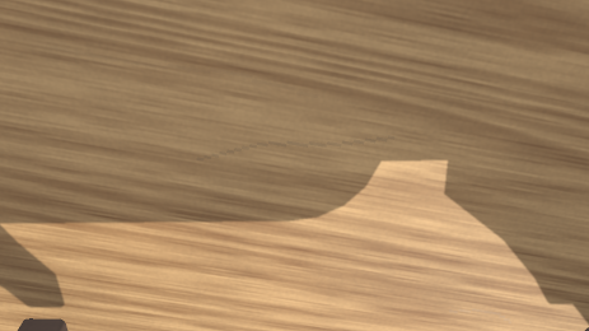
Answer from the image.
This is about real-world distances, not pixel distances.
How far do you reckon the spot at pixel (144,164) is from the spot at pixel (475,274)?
67 mm
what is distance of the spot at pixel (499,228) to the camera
104 mm
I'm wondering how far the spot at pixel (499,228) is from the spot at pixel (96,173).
75 mm
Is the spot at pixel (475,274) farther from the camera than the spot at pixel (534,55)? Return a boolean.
true
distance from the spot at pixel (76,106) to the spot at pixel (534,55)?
76 mm
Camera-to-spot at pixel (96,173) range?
101 mm
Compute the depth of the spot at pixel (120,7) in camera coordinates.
86 mm
